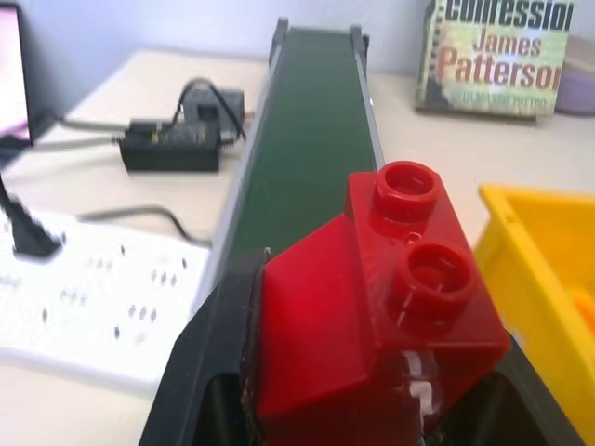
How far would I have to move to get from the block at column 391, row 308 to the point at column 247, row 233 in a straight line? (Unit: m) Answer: 0.133 m.
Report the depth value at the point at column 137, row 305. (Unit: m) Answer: 0.198 m.
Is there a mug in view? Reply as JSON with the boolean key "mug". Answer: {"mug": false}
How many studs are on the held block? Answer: There are two studs visible on the held block.
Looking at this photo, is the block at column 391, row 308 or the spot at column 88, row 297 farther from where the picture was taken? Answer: The spot at column 88, row 297.
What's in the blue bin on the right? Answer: The bin on the right is yellow, not blue, and something orange is partly visible in it.
